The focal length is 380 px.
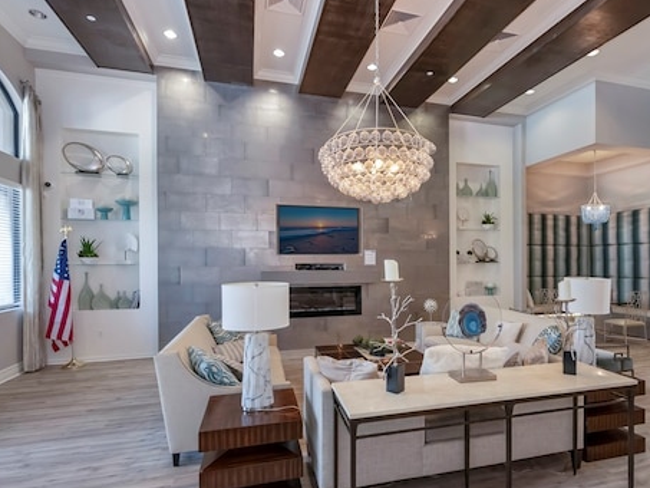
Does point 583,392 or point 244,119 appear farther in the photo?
point 244,119

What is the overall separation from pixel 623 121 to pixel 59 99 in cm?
856

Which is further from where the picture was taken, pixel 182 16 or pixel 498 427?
pixel 182 16

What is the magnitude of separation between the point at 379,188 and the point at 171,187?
3388 mm

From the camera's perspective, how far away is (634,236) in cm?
707

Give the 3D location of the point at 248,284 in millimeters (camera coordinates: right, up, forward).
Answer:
(-467, -260, 2427)

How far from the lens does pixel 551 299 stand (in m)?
7.28

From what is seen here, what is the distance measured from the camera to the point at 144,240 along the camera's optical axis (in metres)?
5.91

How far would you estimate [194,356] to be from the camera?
2.98 meters

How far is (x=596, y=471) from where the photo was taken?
2508 mm

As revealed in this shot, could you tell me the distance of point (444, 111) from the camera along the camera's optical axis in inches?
260

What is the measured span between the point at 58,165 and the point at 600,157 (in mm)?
9594

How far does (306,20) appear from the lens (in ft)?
15.1

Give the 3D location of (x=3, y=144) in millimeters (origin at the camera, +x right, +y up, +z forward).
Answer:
(-4073, 1269, 5206)

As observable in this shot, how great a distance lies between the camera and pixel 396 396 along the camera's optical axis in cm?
204

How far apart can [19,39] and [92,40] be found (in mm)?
1189

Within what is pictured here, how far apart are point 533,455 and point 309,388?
62.4 inches

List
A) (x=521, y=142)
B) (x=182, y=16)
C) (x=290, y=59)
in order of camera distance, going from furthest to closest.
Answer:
1. (x=521, y=142)
2. (x=290, y=59)
3. (x=182, y=16)

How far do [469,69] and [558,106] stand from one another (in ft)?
7.03

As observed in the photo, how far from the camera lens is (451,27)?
4031mm

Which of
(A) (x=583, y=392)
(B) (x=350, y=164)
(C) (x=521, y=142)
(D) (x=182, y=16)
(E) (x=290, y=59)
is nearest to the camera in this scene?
(A) (x=583, y=392)

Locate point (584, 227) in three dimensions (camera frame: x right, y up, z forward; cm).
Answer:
(590, 37, 809)
